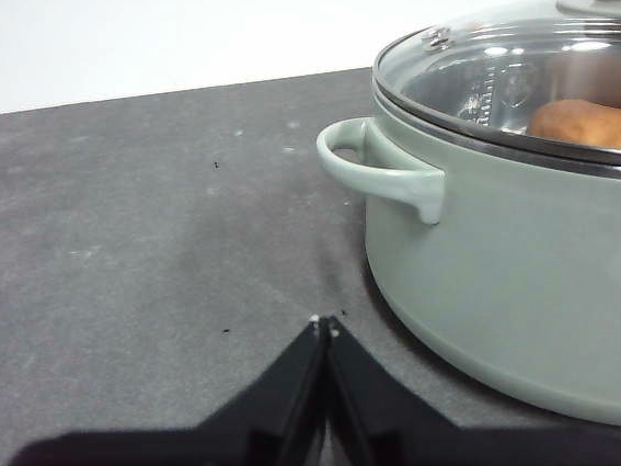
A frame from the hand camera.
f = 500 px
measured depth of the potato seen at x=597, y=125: 26.0 cm.
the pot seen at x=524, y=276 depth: 18.6 cm.
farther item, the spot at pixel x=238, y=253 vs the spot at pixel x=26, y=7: The spot at pixel x=26, y=7.
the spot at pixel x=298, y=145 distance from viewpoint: 53.3 cm.
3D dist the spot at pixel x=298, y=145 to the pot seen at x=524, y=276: 37.5 cm.
